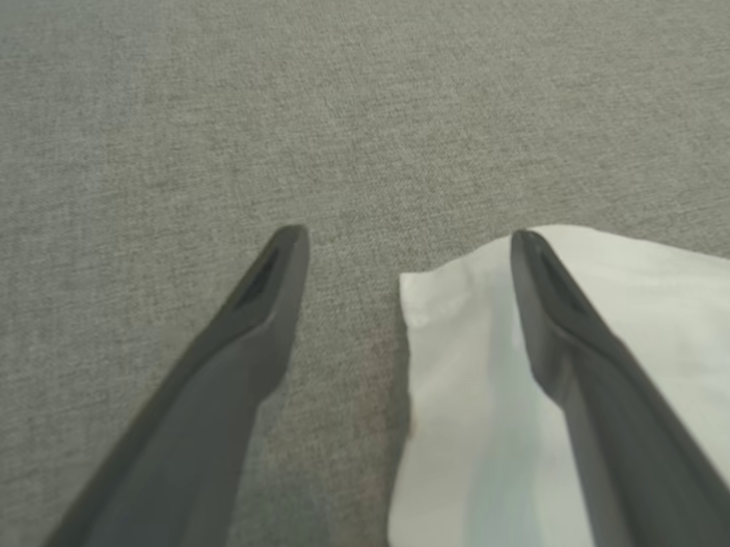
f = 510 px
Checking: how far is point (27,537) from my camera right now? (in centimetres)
About 11.1 cm
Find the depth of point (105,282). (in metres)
About 0.134 m
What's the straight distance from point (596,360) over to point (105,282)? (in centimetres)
About 11.8 cm
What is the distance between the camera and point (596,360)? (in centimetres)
About 7.3 cm
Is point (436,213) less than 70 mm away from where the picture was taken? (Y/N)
N
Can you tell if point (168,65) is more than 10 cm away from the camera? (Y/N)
Y
